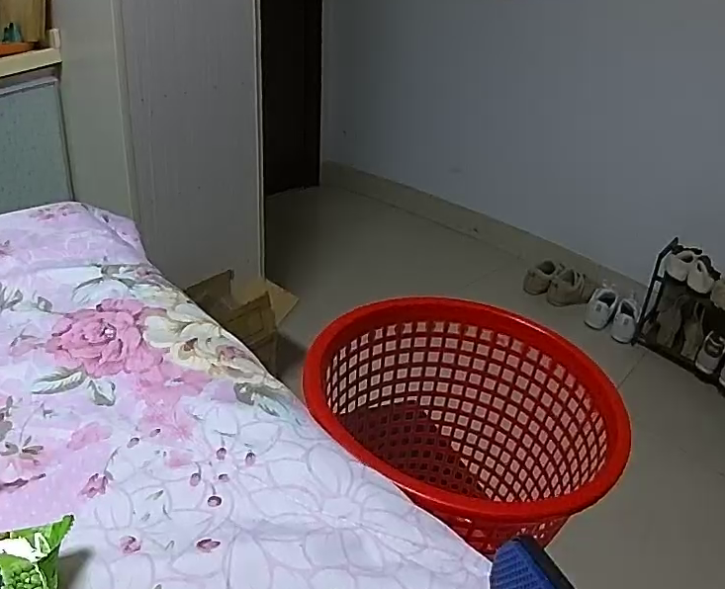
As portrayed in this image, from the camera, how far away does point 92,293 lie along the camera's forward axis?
1.265 ft

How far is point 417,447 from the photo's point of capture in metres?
0.49

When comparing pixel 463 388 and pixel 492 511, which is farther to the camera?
pixel 463 388

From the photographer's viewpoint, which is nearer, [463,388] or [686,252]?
[463,388]

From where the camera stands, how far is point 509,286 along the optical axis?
196.9 cm

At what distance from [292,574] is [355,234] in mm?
2041

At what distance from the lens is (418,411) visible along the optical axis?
48.0 centimetres

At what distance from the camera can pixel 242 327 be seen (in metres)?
1.22

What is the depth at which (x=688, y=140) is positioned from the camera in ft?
5.38

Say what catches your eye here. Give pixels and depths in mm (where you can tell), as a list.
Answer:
- green wrapper (27,575): 171 mm
- shoe rack (709,323): 1577 mm
- red mesh basket (472,412)

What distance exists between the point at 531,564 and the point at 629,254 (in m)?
2.03

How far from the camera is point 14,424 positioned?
27.3 centimetres

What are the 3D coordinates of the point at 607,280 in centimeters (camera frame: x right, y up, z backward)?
(84.7, 6.9, -198.1)

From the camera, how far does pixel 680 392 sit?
1546mm

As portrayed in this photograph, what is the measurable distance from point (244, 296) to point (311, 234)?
0.90 metres

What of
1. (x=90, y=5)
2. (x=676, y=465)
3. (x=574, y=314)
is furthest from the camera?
(x=574, y=314)

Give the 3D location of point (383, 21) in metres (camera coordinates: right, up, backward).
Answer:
(0.120, 1.067, -2.221)

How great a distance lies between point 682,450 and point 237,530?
1429mm
